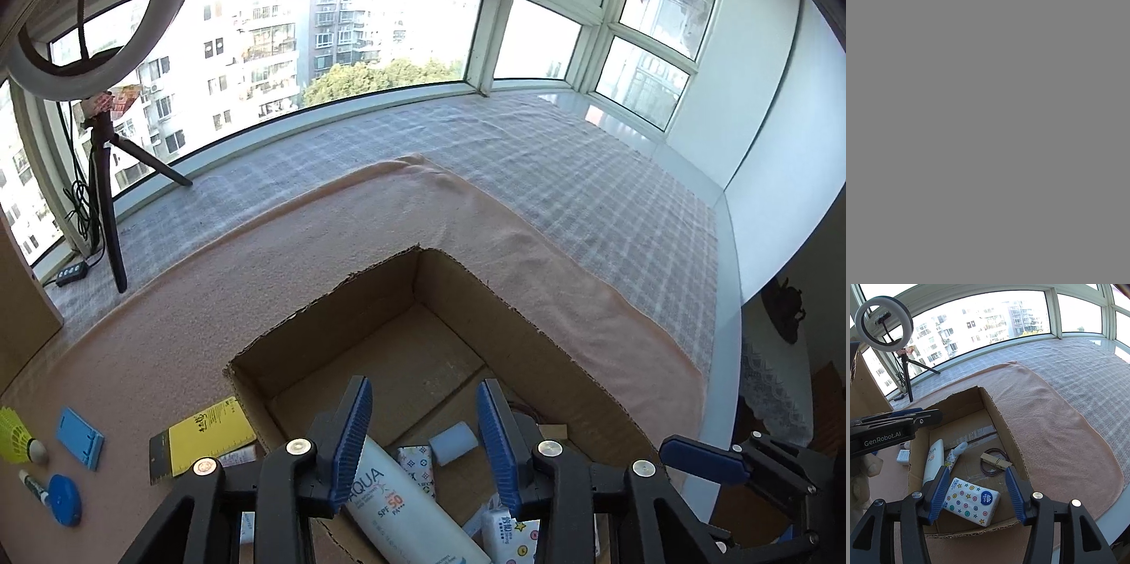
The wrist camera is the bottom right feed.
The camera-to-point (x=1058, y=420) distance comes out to ten inches.
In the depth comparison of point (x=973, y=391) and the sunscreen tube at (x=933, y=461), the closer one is the sunscreen tube at (x=933, y=461).
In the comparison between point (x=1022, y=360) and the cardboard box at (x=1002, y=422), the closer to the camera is the cardboard box at (x=1002, y=422).
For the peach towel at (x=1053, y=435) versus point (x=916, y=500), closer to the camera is point (x=916, y=500).
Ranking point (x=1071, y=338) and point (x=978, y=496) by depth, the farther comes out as point (x=1071, y=338).
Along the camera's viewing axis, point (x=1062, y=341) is twenty-three inches out.
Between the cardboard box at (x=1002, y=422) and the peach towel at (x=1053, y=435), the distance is four inches.
